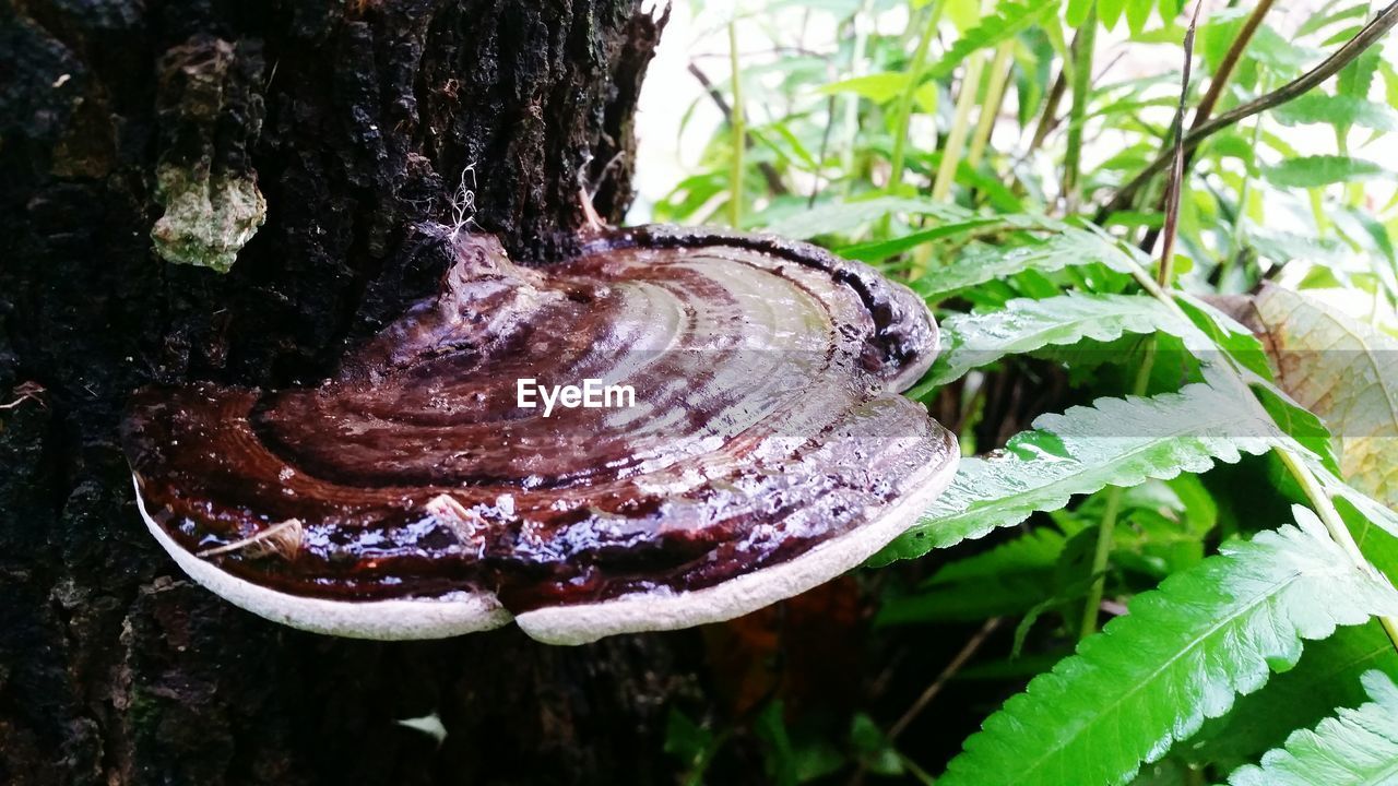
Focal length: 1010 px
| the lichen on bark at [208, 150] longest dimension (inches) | 1.7 |
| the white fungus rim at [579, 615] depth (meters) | 0.164 |
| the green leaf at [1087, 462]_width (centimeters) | 1.7 |
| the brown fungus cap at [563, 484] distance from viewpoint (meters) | 0.180 |
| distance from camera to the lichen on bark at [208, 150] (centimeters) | 18.7 |
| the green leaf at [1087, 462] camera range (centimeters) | 20.3 |
